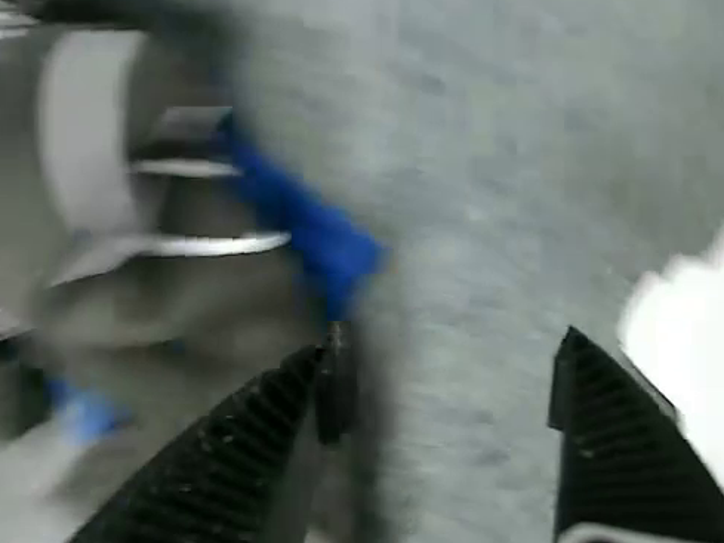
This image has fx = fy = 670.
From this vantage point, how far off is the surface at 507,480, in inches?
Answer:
approx. 9.5 in
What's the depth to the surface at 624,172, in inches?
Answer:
approx. 9.2 in
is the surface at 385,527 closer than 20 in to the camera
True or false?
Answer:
true
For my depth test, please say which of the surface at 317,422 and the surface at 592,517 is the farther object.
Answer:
the surface at 317,422
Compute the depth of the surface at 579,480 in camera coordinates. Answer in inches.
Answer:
approx. 3.5 in
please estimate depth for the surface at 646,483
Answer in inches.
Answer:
approx. 3.5 in
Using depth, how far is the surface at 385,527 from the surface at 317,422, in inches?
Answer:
approx. 5.8 in
